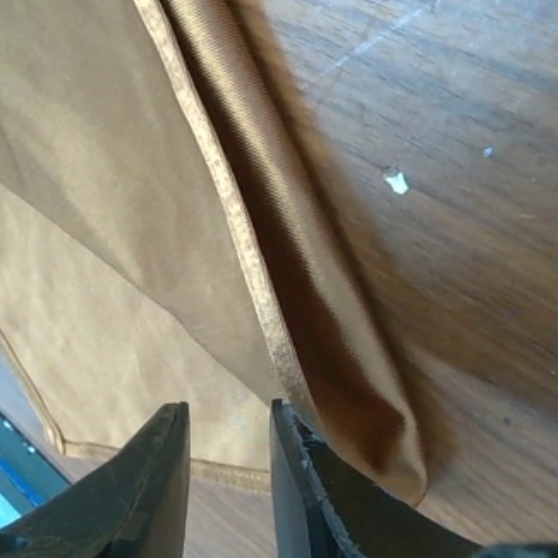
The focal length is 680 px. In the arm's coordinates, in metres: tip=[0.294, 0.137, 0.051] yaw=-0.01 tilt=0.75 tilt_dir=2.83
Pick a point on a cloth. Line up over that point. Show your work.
Cloth: pixel (54, 83)
Going straight down, the gripper lands at: (302, 356)
Gap right in the image ≈ -0.104 m
Gap up in the image ≈ 0.040 m
Image right, in the arm's axes = (cos(yaw), sin(yaw)) = (cos(-0.01), sin(-0.01)) = (1.000, -0.010)
Image up, in the arm's axes = (-sin(yaw), cos(yaw)) = (0.010, 1.000)
Move = gap right × image right + gap up × image up = -0.104 × (1.000, -0.010) + 0.040 × (0.010, 1.000) = (-0.104, 0.041) m
New position = tip + move = (0.294, 0.137) + (-0.104, 0.041) = (0.190, 0.178) m
Length of the move = √((-0.104)² + 0.041²) = 0.112 m
Lined up already (within 0.02 m)? 0.112 ≥ 0.02, so no
